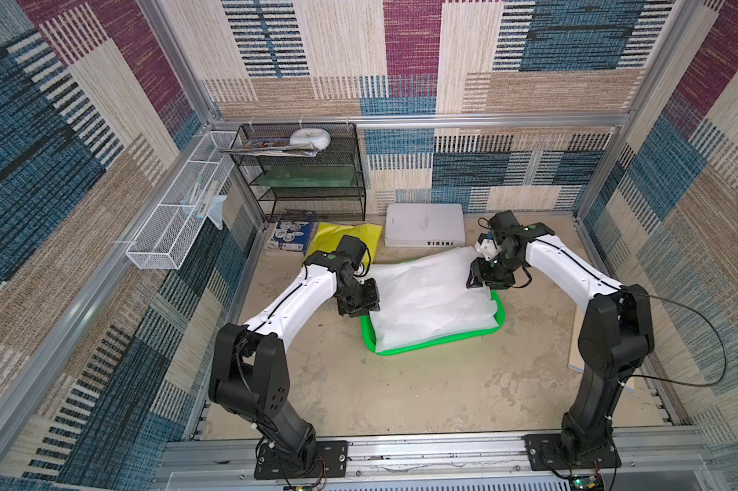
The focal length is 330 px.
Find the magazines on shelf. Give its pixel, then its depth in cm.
(273, 145), 94.4 cm
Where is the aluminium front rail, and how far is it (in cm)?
(448, 468), 73.9 cm
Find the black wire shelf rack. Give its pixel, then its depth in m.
(307, 171), 1.087 m
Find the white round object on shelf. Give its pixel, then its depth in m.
(319, 138), 0.901 m
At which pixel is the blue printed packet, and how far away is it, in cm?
(292, 236), 113.9 cm
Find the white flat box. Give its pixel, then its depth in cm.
(409, 225), 115.4 cm
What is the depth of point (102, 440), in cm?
61.3
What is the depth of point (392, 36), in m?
0.797
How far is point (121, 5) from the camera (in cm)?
67.1
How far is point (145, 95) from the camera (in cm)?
73.1
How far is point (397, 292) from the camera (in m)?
0.913
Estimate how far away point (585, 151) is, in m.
1.072
